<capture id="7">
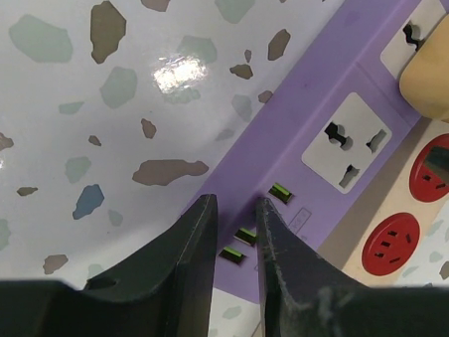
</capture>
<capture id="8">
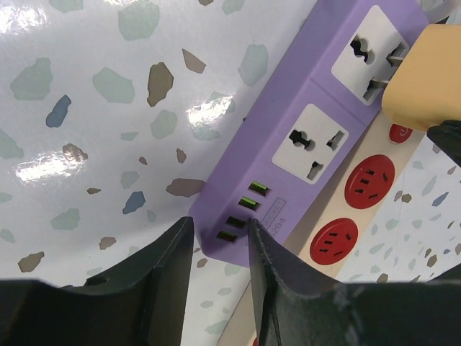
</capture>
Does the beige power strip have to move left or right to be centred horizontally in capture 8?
left
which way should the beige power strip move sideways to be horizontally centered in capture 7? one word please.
left
